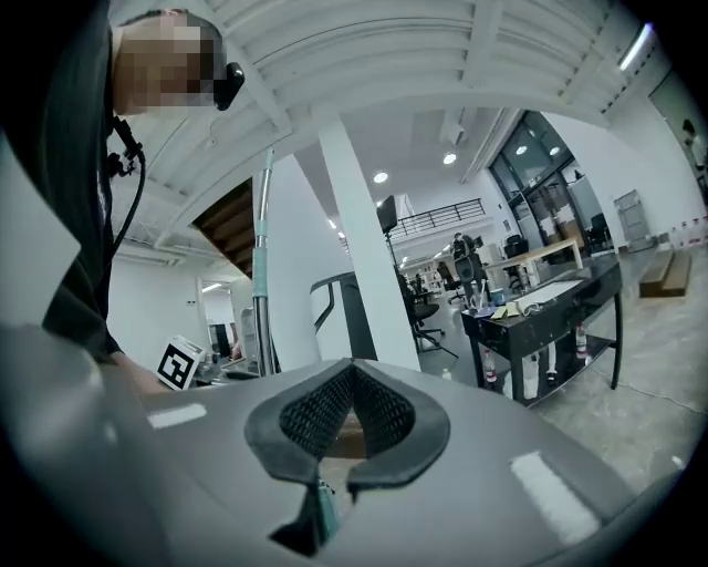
### Taking pixel [285, 175] as the closer one, how much farther is pixel [427, 327]?
Roughly 0.51 m.

### What's nearer the camera in this picture, pixel [464, 228] or pixel [350, 328]?
pixel [350, 328]

### Give me the range from the camera to pixel [460, 266].
Approximately 2.77 m.

### How much farther from the camera is pixel [469, 194] than pixel [485, 173]?
Pixel [469, 194] sits 1.08 m further back.

### Measure the straight-line distance from pixel [464, 228] to pixel [285, 175].
Roughly 6.44 m.

### Not the pixel distance, the real one: how far is pixel [350, 328] from pixel [469, 194]?
The distance is about 7.99 m.

